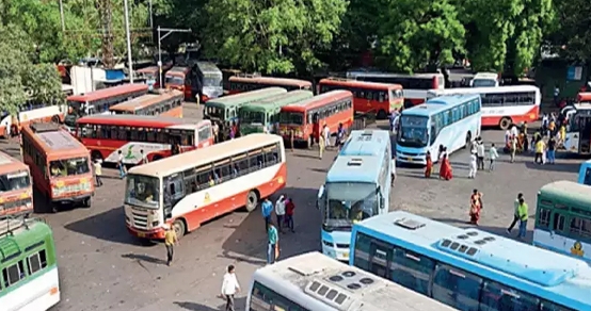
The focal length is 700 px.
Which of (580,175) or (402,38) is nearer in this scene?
(580,175)

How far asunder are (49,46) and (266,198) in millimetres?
32693

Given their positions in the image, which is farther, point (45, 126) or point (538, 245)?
point (45, 126)

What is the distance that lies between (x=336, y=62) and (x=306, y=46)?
6072mm

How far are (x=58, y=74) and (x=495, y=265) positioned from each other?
2796 cm

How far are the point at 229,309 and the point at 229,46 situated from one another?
32246 mm

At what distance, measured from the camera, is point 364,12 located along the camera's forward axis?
5113 centimetres

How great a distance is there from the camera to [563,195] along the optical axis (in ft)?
55.4

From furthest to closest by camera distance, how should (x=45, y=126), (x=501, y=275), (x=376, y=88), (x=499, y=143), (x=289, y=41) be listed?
(x=289, y=41), (x=376, y=88), (x=499, y=143), (x=45, y=126), (x=501, y=275)

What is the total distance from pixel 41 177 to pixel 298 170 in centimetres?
1018

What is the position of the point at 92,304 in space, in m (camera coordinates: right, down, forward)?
(-4.76, 3.48, 16.13)

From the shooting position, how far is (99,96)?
37.4 m

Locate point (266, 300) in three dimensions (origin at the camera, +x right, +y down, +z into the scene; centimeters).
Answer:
(-45, 225, 1075)

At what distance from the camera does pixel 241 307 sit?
51.6 ft

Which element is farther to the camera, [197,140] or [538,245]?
[197,140]

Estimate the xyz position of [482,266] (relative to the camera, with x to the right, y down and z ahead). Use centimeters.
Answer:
(321, 191, 1210)

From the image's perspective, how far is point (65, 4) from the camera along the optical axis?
59.5 metres

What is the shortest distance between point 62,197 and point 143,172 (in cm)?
492

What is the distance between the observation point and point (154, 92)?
41.2 metres

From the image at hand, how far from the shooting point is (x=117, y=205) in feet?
79.9

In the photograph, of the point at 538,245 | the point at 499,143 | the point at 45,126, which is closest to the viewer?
the point at 538,245

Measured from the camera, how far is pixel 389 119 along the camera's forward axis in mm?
38751

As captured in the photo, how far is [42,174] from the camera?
945 inches
